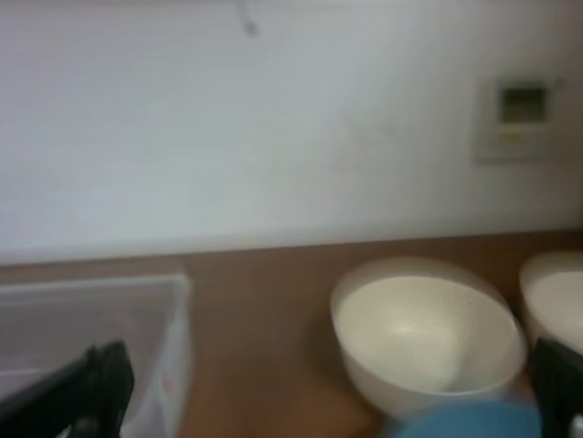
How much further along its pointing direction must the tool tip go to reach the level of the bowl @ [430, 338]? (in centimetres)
27.7 centimetres.
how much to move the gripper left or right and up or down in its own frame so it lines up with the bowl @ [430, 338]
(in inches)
Right: 4.8 inches and down: 9.4 inches.
